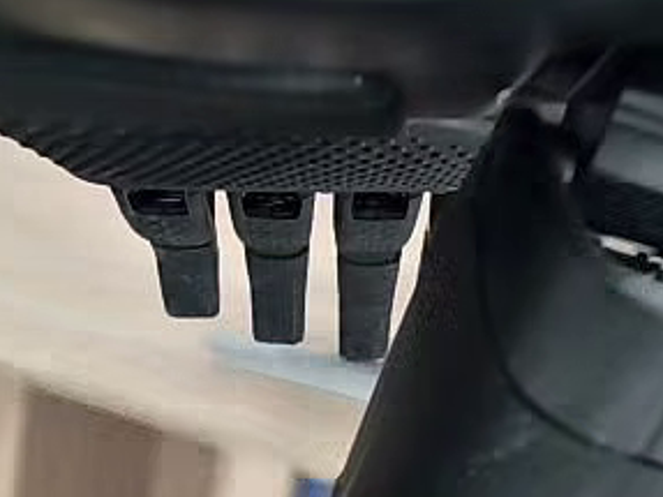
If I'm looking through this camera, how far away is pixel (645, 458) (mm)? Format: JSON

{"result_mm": 55}

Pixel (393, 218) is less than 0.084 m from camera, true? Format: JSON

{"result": false}

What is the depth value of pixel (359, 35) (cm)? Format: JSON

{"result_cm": 5.4}

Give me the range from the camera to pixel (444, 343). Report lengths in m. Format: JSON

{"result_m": 0.062}

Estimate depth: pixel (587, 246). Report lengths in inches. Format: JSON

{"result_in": 2.1}

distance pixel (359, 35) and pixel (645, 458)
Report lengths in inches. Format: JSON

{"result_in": 1.6}

